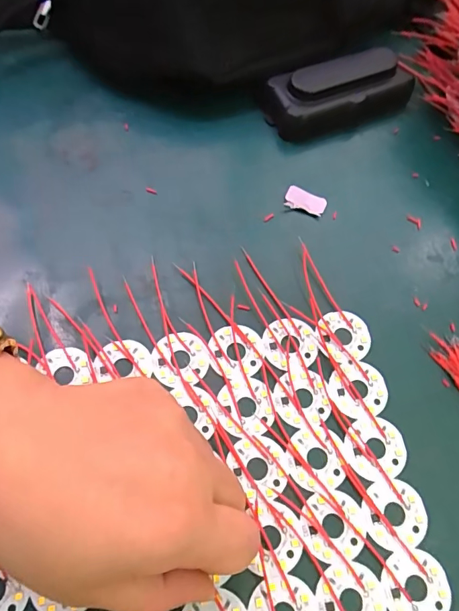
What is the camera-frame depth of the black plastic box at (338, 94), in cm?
31.3
